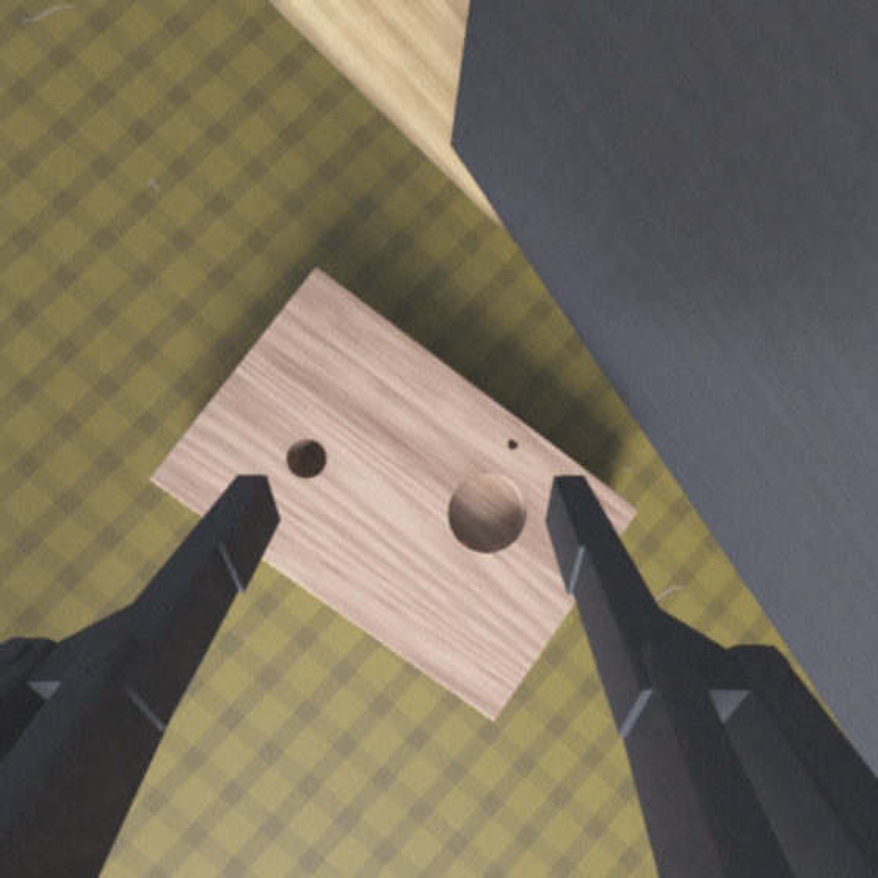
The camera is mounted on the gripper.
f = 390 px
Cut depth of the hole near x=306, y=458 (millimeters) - 22 mm
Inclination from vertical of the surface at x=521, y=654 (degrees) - 90 deg
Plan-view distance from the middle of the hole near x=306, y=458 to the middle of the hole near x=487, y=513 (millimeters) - 77 mm
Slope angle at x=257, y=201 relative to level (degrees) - 0 deg
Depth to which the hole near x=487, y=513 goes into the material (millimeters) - 9 mm
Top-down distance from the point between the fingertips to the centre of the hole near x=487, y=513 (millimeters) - 34 mm
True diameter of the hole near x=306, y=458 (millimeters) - 16 mm
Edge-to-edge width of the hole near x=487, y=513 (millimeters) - 33 mm
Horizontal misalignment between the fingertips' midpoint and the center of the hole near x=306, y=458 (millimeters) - 43 mm
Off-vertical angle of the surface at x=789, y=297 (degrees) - 0 deg
